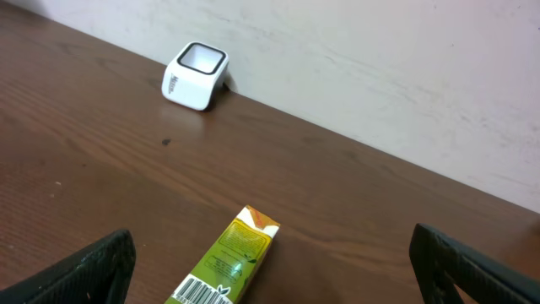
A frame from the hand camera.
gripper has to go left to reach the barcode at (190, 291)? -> yep
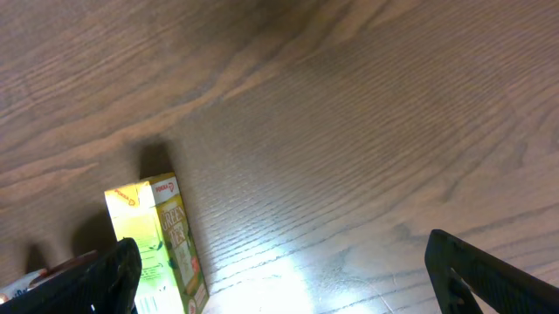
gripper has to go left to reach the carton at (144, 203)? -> yep
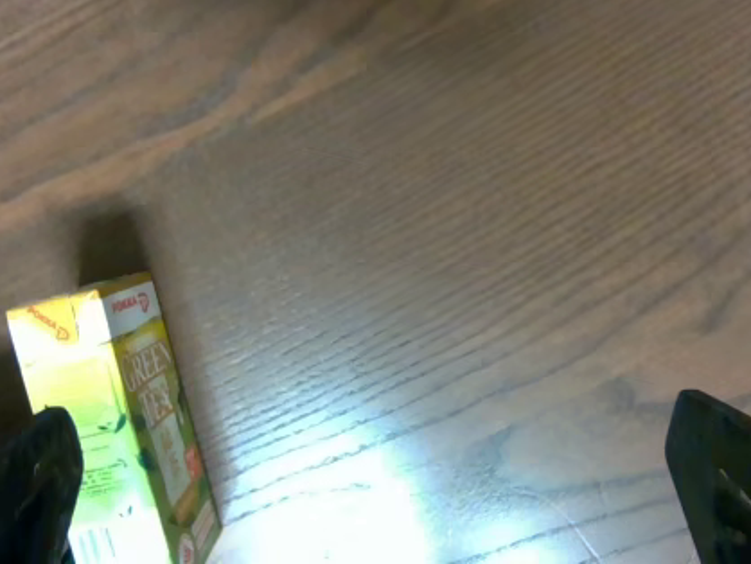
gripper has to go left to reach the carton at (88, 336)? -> yep
